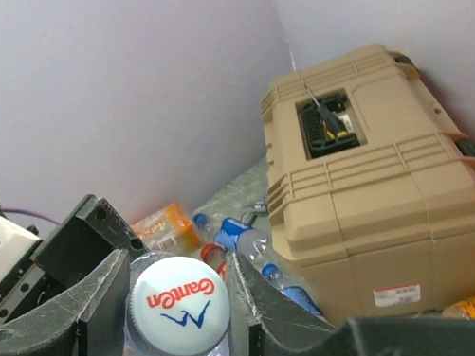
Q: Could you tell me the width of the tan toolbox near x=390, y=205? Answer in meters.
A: About 0.228 m, judging by the image.
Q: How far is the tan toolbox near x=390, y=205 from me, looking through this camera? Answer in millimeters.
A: Approximately 437 mm.
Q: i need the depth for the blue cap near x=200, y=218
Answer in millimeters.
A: 867 mm or so.
